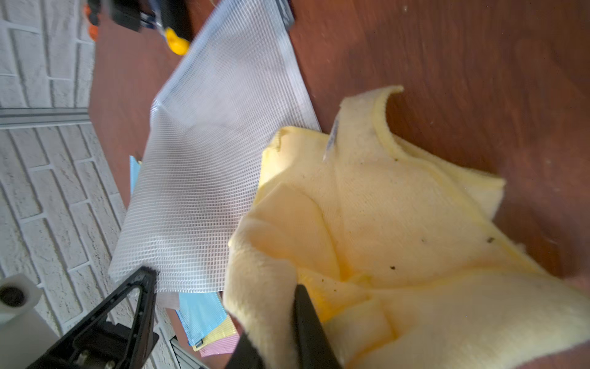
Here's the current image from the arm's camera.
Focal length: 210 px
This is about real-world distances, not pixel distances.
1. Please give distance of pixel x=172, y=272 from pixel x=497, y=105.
25.1 centimeters
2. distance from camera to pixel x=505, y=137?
9.9 centimeters
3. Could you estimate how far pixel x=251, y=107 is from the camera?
18.8 centimeters
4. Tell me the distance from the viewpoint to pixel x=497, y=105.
9.8 centimeters
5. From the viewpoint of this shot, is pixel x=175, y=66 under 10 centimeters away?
No
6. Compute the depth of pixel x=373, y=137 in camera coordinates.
13.0 centimeters
